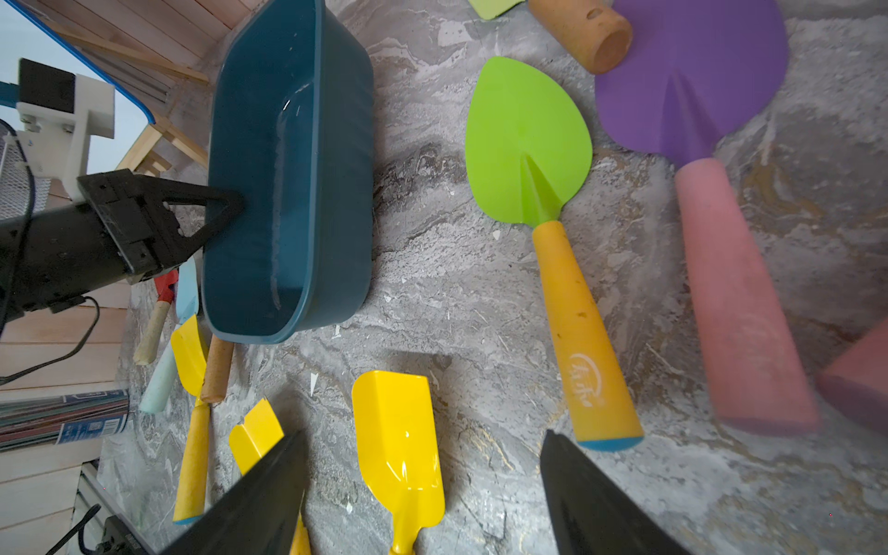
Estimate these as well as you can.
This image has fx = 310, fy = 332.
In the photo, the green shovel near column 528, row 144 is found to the right of the gripper.
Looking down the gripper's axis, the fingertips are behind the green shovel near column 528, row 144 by 14.5 centimetres.
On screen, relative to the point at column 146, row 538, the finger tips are higher.
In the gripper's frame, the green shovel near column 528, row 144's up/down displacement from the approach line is 6.9 centimetres up.
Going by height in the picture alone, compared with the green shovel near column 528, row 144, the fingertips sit lower.
